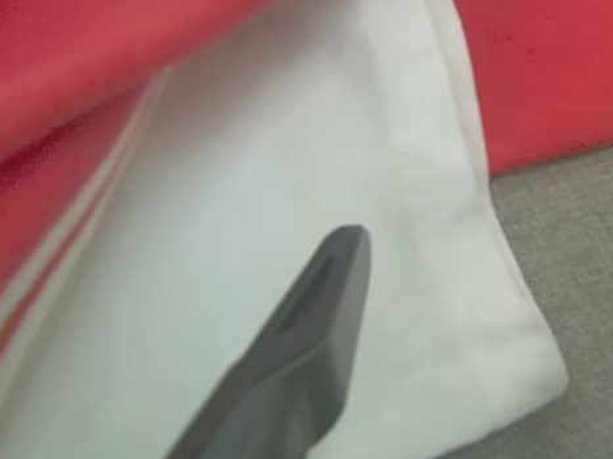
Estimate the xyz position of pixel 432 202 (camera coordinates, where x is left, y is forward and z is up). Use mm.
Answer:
(-26, 131, 6)

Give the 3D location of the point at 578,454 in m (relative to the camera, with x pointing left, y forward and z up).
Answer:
(-0.052, 0.115, -0.044)

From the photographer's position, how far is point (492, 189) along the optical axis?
0.147m

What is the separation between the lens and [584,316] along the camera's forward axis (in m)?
0.130

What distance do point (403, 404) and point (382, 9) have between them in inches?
3.38

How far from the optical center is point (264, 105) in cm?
14.3

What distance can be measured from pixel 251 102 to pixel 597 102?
88mm

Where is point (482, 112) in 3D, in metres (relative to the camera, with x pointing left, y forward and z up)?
(-0.043, 0.152, 0.029)

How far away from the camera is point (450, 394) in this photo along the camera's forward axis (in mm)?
120

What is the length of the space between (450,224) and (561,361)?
3.7cm

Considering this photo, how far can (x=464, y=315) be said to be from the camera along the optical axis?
12.3 cm

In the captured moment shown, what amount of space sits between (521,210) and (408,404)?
5.5 centimetres

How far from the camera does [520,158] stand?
14.8 cm

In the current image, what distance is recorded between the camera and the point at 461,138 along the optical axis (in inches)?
5.29

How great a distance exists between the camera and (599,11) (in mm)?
168

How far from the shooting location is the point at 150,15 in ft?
0.373
